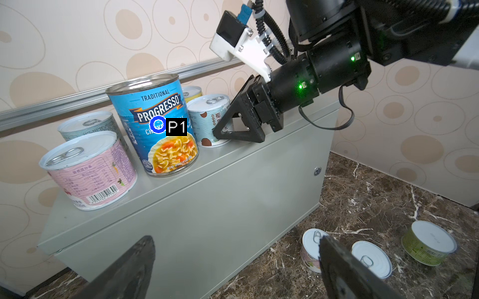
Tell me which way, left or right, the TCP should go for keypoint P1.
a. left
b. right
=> a.
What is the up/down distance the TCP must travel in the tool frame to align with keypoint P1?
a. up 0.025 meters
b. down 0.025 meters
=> a.
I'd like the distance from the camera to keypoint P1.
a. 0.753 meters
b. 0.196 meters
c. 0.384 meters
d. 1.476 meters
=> b.
